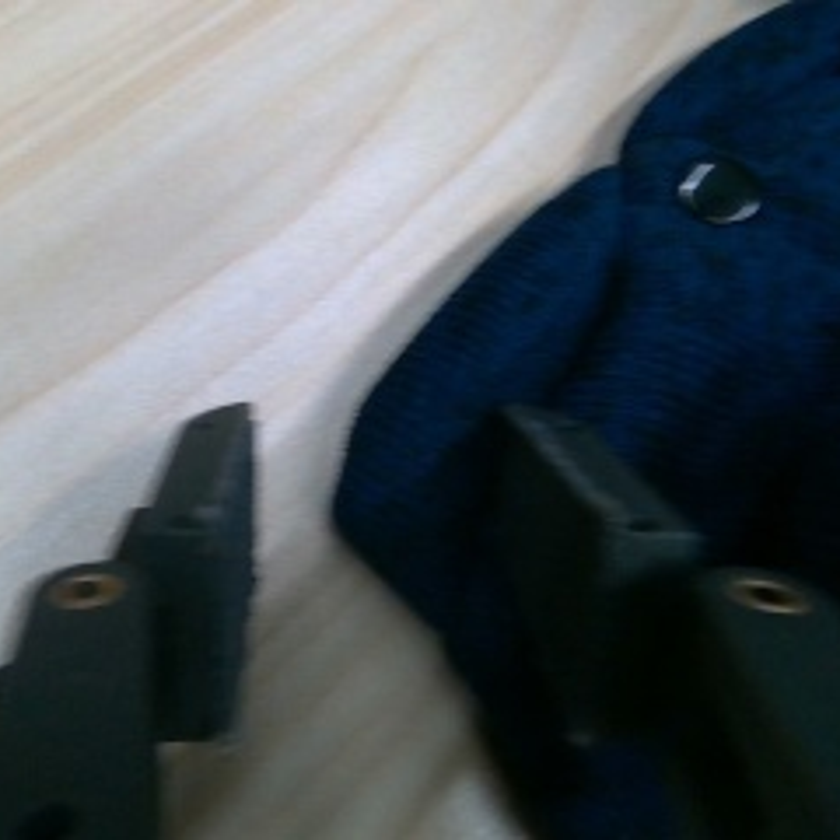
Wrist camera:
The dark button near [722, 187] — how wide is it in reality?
1.2 centimeters.
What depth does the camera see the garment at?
9.7 centimeters.
